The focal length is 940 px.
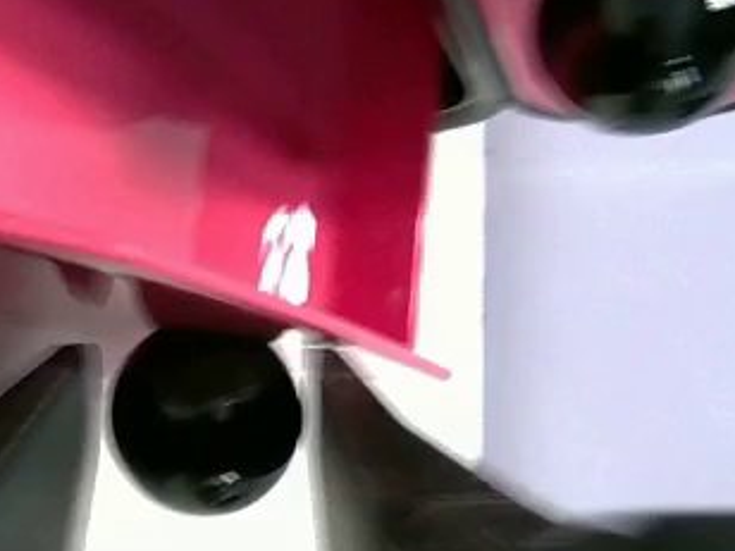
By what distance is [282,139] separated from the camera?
20.4 cm

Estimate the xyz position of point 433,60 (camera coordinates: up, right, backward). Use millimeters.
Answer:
(50, 15, -220)

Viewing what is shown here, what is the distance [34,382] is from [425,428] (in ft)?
1.070

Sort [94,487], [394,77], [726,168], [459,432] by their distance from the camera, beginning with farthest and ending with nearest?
[726,168], [459,432], [394,77], [94,487]

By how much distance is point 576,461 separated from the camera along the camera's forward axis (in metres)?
0.595

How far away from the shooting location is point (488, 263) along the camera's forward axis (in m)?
0.619

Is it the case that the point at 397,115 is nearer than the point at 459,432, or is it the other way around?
the point at 397,115

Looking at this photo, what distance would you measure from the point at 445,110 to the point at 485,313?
393 mm

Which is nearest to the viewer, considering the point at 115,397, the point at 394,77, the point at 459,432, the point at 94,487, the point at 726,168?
the point at 115,397

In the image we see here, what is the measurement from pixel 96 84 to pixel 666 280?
1.632 ft

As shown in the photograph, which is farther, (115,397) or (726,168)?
(726,168)

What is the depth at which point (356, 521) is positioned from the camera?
10.8 centimetres

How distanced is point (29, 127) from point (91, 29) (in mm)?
21

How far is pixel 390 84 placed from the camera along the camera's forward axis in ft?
0.725

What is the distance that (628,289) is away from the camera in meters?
0.598

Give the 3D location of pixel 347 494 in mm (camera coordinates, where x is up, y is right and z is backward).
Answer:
(-26, -3, -111)

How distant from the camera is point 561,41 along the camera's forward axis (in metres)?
0.150

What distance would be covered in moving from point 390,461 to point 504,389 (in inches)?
20.48

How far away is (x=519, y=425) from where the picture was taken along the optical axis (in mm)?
605

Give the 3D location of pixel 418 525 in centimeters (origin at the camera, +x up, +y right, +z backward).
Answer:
(-2.1, 0.4, -8.1)

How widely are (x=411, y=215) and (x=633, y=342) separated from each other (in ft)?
1.326

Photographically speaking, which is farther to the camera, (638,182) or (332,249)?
(638,182)

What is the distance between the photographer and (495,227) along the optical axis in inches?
24.46
